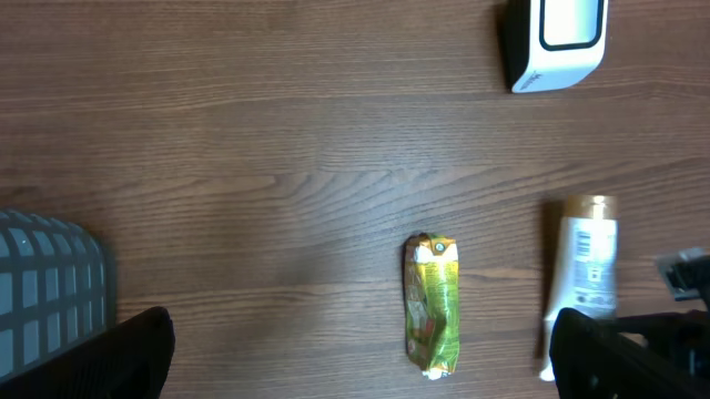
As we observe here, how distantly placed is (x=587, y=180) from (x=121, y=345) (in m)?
0.498

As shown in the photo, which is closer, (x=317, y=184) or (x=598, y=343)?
(x=598, y=343)

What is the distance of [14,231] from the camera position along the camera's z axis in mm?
248

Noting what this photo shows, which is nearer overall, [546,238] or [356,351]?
[356,351]

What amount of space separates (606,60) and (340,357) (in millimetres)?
493

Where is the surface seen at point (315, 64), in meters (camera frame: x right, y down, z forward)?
(-0.048, -0.159, 0.421)

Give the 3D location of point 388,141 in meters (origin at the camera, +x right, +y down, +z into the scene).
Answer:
(0.037, -0.069, 0.421)

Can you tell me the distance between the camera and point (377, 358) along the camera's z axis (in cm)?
39.7

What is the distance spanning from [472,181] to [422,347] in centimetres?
19.6

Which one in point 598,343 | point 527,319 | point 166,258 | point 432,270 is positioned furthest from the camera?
point 527,319

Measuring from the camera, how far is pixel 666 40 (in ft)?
1.537

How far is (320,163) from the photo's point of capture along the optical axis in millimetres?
411

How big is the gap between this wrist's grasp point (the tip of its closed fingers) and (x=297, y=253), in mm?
312

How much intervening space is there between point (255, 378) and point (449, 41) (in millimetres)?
449

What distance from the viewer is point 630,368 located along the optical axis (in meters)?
0.069

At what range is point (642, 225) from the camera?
44.1 cm

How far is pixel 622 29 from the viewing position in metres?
0.464

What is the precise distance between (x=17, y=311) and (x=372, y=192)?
311 mm

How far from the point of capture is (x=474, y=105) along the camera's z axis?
1.427 feet

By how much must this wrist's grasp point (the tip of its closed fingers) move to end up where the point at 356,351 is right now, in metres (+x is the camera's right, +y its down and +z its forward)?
(0.001, 0.133, 0.300)

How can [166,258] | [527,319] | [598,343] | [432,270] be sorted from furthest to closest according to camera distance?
[527,319] > [166,258] > [432,270] > [598,343]

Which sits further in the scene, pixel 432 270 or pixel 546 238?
pixel 546 238

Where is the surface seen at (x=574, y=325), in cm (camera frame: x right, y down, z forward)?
(5.2, 3.0, 8.6)

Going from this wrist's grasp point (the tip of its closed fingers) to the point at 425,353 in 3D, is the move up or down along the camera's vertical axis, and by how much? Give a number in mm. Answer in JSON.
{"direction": "down", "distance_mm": 119}

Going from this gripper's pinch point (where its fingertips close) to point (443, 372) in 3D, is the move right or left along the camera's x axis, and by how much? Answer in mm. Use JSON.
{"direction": "right", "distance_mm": 85}

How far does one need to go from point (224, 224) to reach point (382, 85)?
9.47 inches

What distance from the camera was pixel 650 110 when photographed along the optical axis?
0.457m
